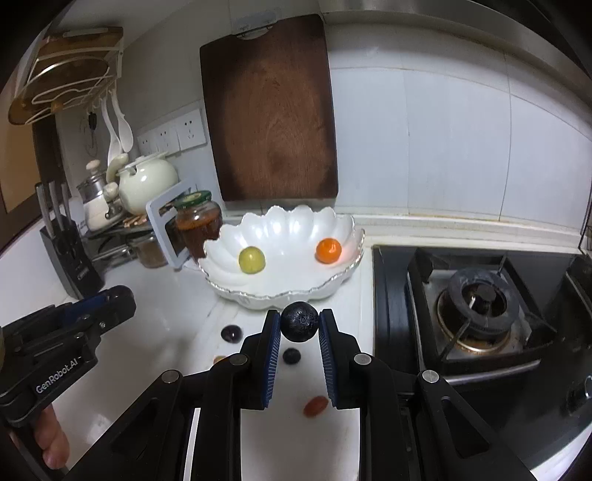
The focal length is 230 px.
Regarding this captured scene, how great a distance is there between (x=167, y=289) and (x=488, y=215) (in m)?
0.729

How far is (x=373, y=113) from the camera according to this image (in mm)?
355

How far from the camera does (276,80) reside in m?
0.331

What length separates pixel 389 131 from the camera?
366 mm

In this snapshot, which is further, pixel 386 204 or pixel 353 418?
pixel 386 204

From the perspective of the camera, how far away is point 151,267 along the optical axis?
0.479 m

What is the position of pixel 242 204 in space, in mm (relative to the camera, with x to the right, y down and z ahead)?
(-136, -121, 535)

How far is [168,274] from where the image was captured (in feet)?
1.496

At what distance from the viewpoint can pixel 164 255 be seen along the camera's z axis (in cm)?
47.2

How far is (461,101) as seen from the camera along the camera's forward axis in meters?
0.281

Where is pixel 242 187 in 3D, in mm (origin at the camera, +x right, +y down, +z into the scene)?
(-123, -146, 474)

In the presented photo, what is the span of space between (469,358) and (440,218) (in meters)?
0.349

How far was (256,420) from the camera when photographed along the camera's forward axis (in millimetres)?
196

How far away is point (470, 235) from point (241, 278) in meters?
0.502

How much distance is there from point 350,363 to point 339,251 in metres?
0.323

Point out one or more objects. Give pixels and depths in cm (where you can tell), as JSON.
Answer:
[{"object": "reddish fruit", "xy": [315, 406], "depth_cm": 19.6}, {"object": "orange fruit", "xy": [328, 251], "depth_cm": 38.6}, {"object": "dark blue-black fruit", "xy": [299, 321], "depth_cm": 11.2}, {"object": "yellow-green fruit", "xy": [251, 260], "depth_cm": 38.9}, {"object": "gas stove", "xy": [477, 307], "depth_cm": 22.5}, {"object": "white scalloped bowl", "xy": [229, 285]}]

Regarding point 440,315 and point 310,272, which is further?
point 310,272

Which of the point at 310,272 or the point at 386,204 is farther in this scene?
the point at 386,204
